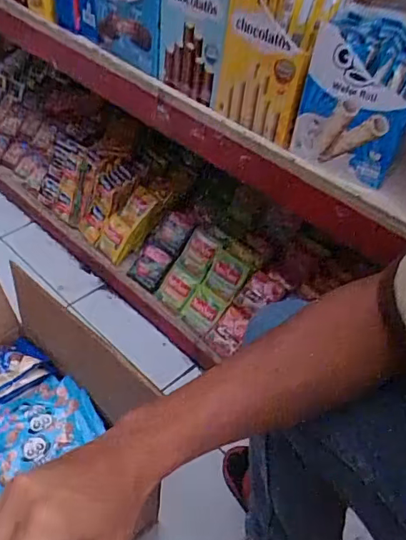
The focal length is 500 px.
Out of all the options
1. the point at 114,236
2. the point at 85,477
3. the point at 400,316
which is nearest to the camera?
the point at 85,477

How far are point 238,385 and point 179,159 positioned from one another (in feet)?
2.772

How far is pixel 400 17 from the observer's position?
0.556 m

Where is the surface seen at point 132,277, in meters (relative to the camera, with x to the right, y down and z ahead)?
(-0.146, 0.019, 1.026)

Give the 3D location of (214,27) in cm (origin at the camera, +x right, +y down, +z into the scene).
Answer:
(1.1, -28.1, 63.0)

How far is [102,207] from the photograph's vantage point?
1.090m

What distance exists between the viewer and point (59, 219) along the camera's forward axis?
1.166 meters

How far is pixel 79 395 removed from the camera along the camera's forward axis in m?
0.704

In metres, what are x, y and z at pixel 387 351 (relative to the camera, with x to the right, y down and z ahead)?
(0.134, 0.061, 0.371)

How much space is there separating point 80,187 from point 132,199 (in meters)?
0.125

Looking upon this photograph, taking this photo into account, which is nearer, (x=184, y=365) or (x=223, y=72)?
(x=223, y=72)

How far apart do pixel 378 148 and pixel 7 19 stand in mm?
706

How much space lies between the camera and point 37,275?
113.3 centimetres

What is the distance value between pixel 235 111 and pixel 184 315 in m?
0.433

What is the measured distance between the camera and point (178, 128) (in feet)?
2.354

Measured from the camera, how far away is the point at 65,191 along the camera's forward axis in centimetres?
112.1

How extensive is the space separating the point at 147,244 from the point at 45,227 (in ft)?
1.087

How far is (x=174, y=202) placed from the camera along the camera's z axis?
108.4 centimetres

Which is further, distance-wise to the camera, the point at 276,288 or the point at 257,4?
the point at 276,288

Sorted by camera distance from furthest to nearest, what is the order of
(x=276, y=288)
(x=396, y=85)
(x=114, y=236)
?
(x=114, y=236)
(x=276, y=288)
(x=396, y=85)

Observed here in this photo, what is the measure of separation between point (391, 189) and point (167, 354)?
0.573 meters

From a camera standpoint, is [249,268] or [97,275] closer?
[249,268]

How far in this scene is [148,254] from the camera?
3.393 ft
